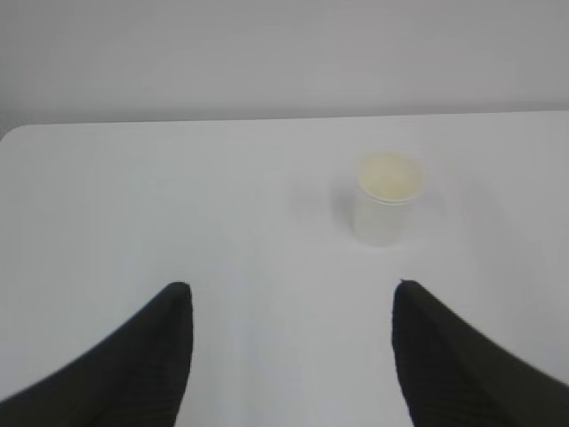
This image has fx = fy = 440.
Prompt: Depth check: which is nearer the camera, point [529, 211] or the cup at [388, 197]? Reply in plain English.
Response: The nearer one is the cup at [388, 197].

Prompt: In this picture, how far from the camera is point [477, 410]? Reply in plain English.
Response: Roughly 71 mm from the viewpoint.

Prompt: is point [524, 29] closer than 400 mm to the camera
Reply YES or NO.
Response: NO

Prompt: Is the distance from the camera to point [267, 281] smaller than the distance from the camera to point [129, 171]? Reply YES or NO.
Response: YES

